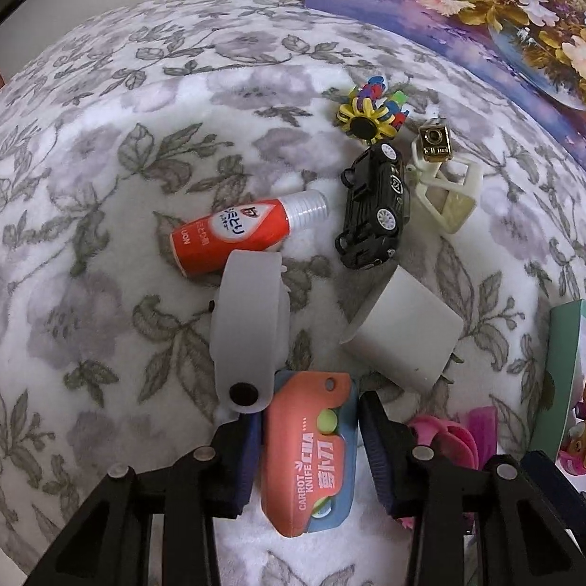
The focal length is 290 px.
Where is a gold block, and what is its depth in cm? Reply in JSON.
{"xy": [435, 140], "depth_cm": 11.6}
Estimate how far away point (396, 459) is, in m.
0.078
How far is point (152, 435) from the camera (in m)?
0.113
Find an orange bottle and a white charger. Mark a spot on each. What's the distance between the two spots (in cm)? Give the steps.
Orange bottle: at (235, 231), depth ≈ 11.5 cm
White charger: at (401, 332), depth ≈ 11.2 cm
Gap in the image plane ≈ 8.0 cm
Depth gap = 11.5 - 11.2 = 0.3 cm
Total distance = √(gap in the image plane² + depth gap²) = √(8.0² + 0.3²) = 8.0 cm
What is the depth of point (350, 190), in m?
0.144
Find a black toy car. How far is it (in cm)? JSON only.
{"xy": [374, 207], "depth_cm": 12.0}
